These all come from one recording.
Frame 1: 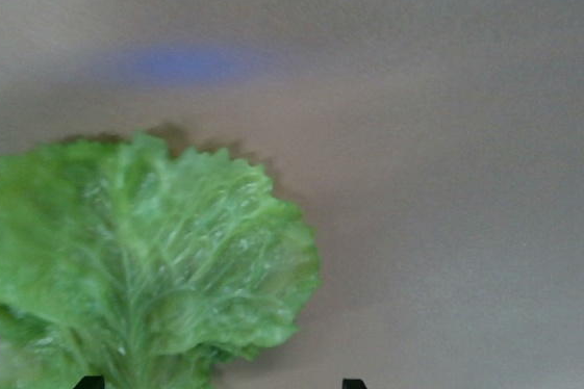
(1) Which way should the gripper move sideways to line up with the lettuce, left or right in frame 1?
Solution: Left.
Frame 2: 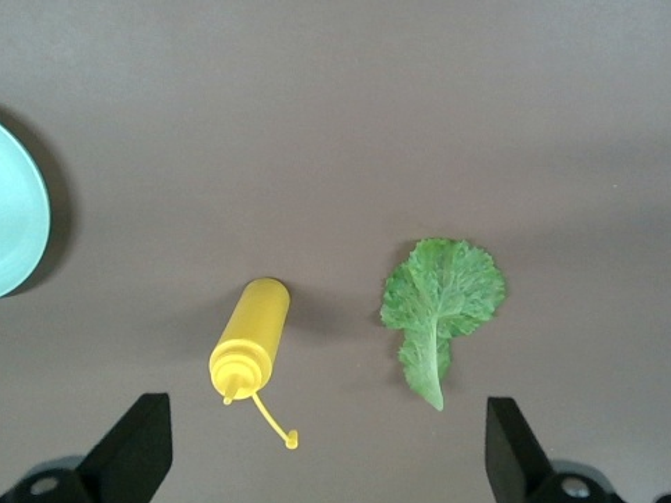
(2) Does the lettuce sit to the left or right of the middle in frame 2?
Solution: Right.
